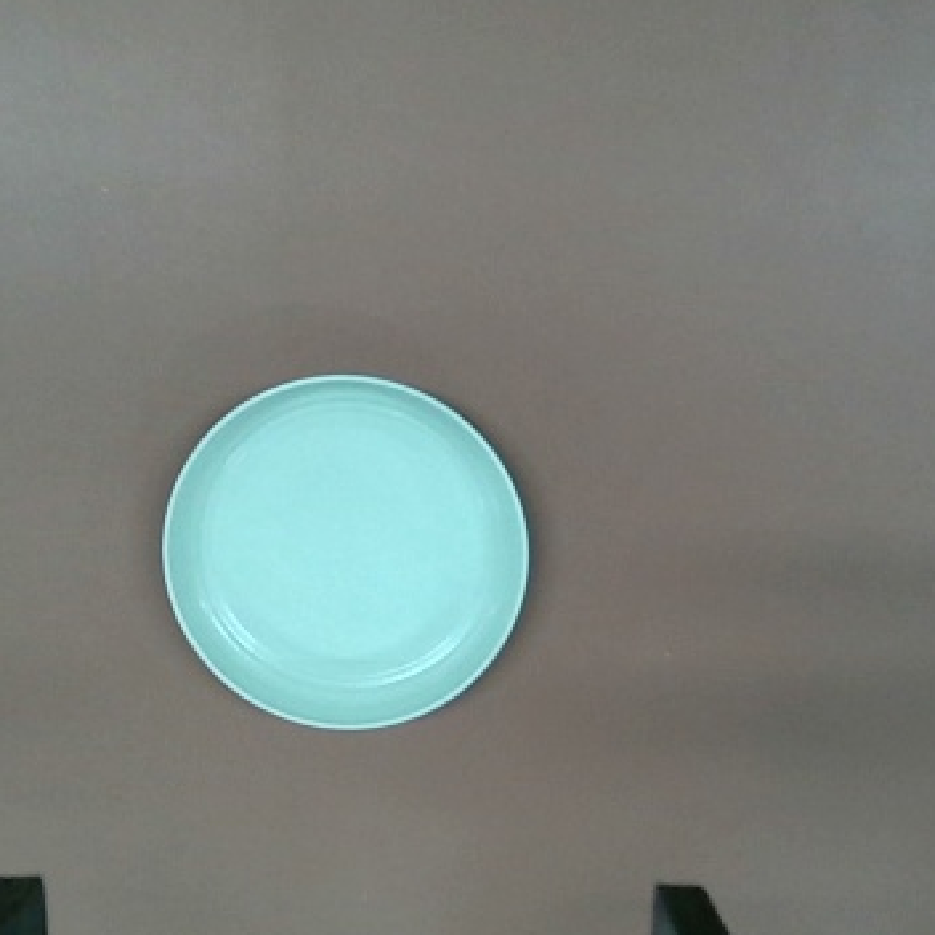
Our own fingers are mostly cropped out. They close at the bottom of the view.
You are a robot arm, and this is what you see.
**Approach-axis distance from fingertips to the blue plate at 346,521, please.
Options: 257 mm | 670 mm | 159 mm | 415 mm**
415 mm

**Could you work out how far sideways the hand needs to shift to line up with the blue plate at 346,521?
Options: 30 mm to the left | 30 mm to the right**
30 mm to the left

